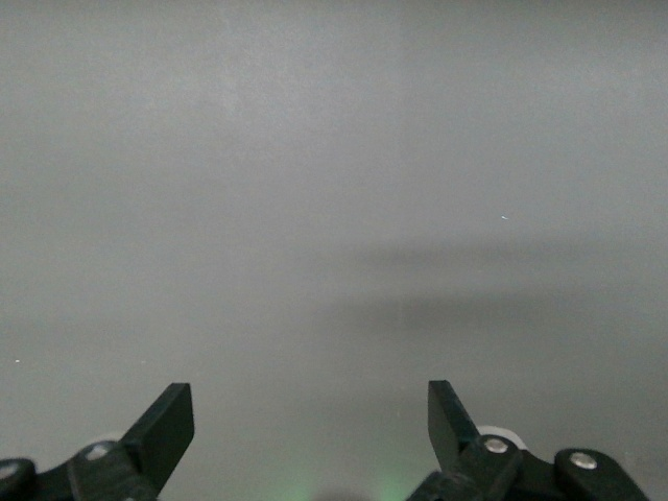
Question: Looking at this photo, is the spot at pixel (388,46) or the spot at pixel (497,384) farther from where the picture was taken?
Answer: The spot at pixel (497,384) is farther.

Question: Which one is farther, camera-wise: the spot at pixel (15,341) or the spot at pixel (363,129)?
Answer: the spot at pixel (15,341)

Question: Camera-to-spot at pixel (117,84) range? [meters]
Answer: Around 0.502 m.

